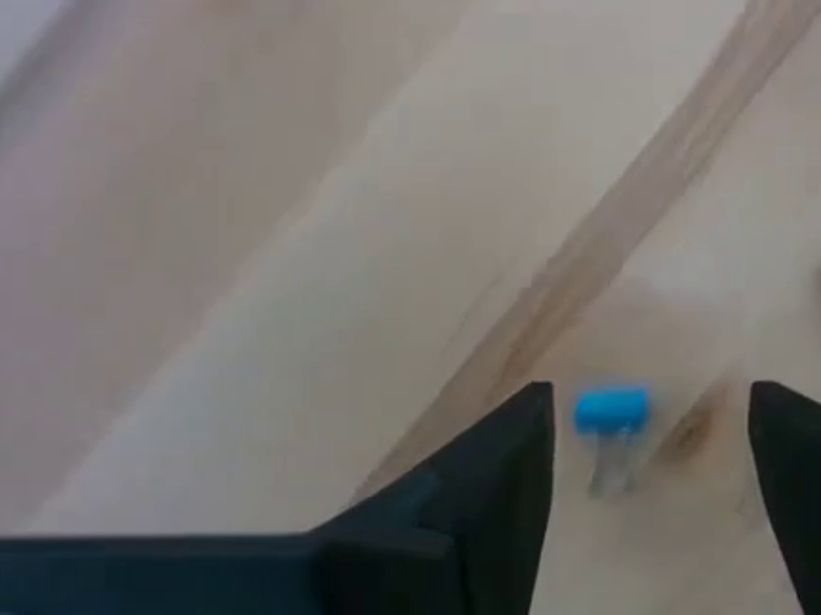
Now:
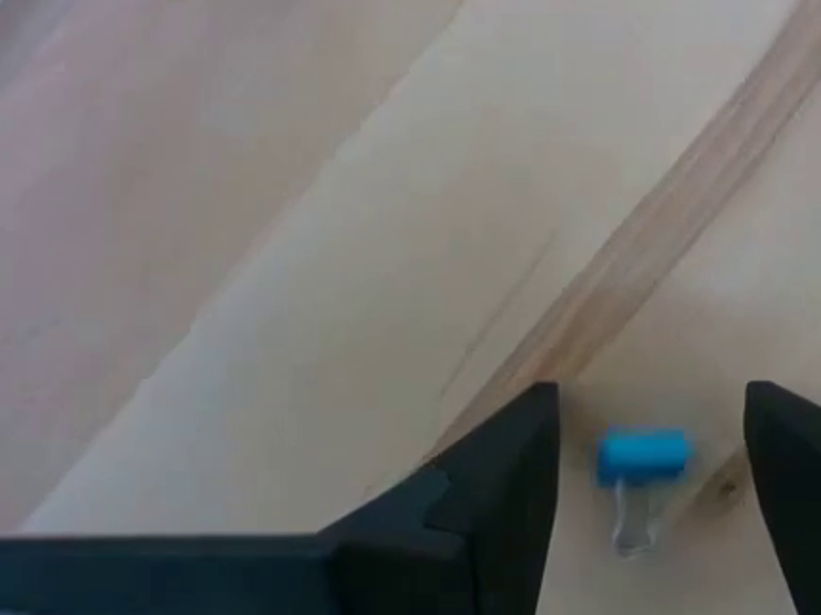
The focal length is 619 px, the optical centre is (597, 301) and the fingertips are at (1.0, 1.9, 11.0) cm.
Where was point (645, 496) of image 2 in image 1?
[620, 447]
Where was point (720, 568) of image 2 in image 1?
[690, 508]
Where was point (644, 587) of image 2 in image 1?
[622, 525]
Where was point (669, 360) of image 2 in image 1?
[630, 334]
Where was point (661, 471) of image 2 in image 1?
[630, 421]
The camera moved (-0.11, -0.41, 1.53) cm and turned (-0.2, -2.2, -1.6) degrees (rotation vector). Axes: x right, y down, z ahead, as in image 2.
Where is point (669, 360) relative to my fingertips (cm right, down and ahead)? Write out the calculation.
Same point in image 1: (630, 334)
Lens distortion: small
Corrected for the turn = (630, 334) rotated by (0.2, 2.2, 1.6) degrees = (653, 333)
Shift in y = 333 - 360 = -27 px
Pixels from centre = 333 - 301 = 32 px
Depth = (focal length × move down - pixels from centre × move ahead) / shift = (619 × (-0.41) - 32 × 1.53) / (-27) = (-253.79 - 48.96) / (-27) = -302.75 / (-27) = 11.2 cm
Right of the camera = (x - centre x) × depth / focal length = (669 - 597) × 11.2 / 619 = 1.3 cm
Down from the camera = (y - centre y) × depth / focal length = (360 - 301) × 11.2 / 619 = 1.1 cm
Offset = (right, down, depth) - fingertips = (1.3, 1.1, 11.2) - (1.0, 1.9, 11.0) = (0.3, -0.8, 0.2) cm
Would closing now pinch that exact spot? maybe
